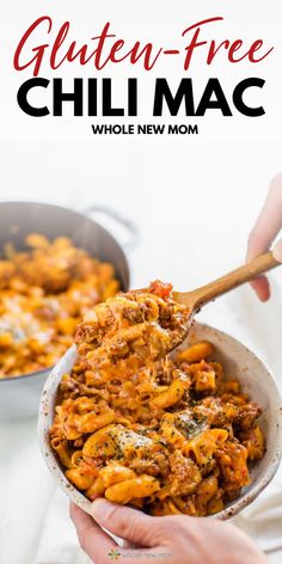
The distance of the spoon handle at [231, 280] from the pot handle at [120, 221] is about 23.8 cm.
